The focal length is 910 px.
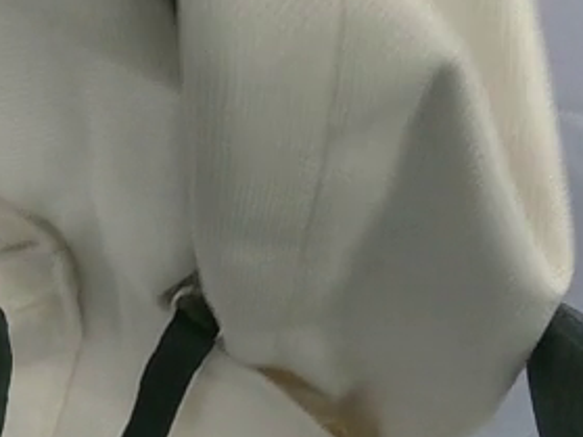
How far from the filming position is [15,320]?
19.6 centimetres

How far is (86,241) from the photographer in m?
0.182

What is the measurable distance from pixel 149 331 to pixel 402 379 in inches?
2.33

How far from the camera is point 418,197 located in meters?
0.129

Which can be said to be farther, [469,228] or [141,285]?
[141,285]

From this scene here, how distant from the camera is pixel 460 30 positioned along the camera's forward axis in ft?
0.394

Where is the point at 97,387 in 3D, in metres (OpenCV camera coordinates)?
(-0.045, 0.039, 0.208)

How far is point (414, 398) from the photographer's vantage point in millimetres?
157

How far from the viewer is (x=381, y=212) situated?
0.441ft

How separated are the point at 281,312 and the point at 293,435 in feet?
0.142

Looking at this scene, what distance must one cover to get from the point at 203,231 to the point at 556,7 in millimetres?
64

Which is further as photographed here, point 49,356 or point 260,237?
point 49,356

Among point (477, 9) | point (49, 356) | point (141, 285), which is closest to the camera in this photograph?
point (477, 9)

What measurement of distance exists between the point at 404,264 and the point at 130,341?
0.078 meters

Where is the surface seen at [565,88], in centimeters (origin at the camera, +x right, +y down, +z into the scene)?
(4.5, -2.1, 14.9)

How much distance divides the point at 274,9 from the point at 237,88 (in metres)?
0.013

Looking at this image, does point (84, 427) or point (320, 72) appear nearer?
point (320, 72)

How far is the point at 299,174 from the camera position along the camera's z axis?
13.1cm

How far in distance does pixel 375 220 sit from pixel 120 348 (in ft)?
0.274

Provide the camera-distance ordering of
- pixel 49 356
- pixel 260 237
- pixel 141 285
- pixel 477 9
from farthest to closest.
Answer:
pixel 49 356 > pixel 141 285 > pixel 260 237 > pixel 477 9

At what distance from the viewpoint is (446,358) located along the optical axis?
0.147 m

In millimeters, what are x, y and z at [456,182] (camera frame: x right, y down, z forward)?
(23, -5, 124)

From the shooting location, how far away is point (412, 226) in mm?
133
